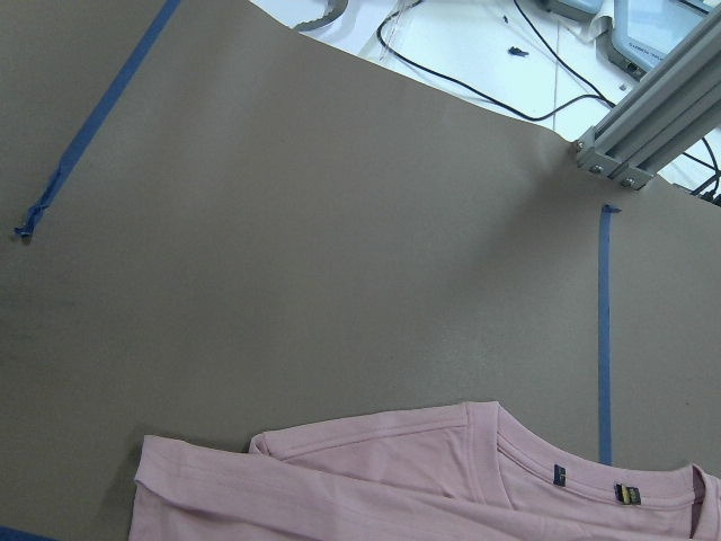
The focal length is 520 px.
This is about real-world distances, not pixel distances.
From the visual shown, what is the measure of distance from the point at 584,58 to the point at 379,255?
1.792 feet

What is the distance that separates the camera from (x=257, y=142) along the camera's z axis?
385 millimetres

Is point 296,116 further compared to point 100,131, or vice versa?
point 296,116

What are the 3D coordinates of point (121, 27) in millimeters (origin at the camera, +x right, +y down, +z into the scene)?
(-181, -186, 395)

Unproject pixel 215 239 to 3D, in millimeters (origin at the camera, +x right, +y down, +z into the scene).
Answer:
(-95, -22, 343)

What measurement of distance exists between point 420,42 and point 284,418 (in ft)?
1.691

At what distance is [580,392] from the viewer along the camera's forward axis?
1.216 feet

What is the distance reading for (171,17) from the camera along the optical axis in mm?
413

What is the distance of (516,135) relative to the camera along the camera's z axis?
0.465 meters

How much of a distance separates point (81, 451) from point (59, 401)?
29mm

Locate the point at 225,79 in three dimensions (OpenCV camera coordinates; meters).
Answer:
(-0.104, -0.149, 0.402)

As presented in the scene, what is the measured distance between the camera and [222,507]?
0.276m

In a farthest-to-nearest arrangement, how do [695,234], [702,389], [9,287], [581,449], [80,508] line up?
[695,234]
[702,389]
[581,449]
[9,287]
[80,508]

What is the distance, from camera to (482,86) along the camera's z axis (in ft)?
2.114

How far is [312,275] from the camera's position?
13.84 inches

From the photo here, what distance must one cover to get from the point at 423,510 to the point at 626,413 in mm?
173

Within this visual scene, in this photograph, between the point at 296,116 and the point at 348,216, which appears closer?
the point at 348,216

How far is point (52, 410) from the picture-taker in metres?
0.275

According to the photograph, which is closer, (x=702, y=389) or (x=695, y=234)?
(x=702, y=389)

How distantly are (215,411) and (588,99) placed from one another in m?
0.630

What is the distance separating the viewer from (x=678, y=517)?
0.350m

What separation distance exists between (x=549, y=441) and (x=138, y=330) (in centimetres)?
27.0

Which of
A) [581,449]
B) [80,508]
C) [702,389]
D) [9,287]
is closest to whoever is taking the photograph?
[80,508]
